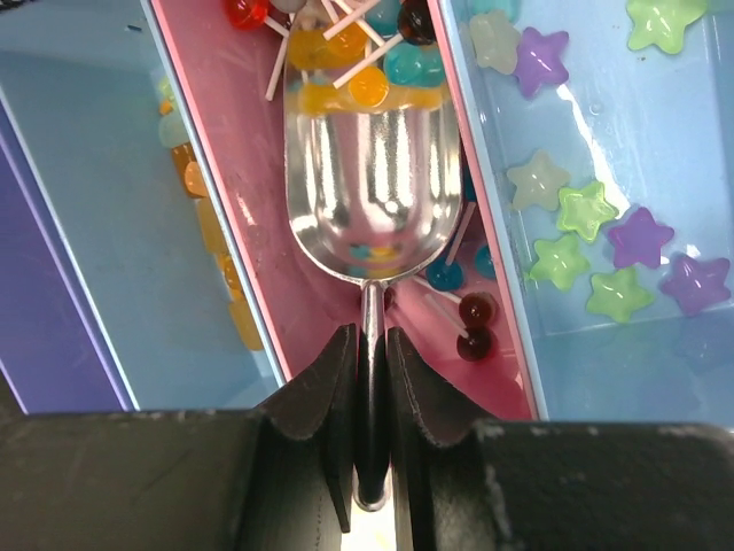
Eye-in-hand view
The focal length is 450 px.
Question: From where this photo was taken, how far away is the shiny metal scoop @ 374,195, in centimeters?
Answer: 14.4 cm

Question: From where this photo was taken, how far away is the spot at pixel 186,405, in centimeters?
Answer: 21.1 cm

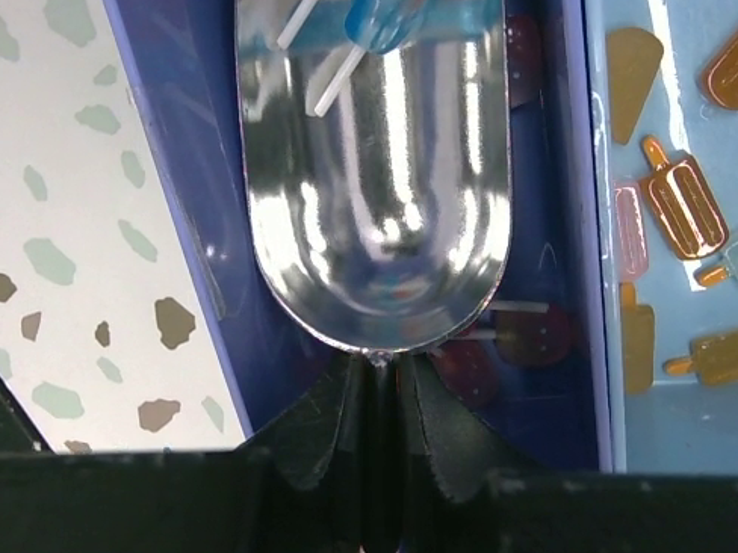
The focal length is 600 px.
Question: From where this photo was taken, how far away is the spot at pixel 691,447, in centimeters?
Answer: 17.0 cm

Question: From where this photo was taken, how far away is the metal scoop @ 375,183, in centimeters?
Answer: 13.1 cm

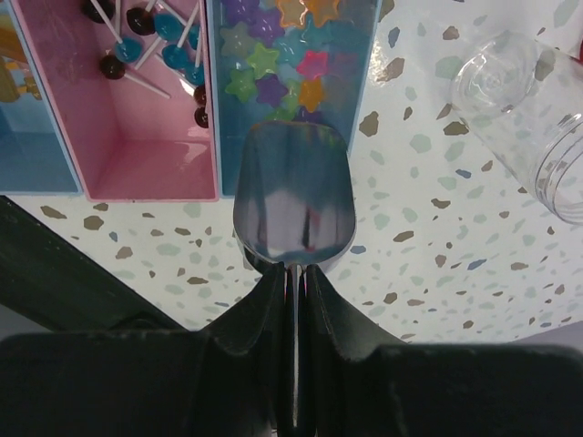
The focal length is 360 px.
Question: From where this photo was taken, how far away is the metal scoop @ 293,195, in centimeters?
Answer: 15.1 cm

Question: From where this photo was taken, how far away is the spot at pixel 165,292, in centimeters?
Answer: 37.2 cm

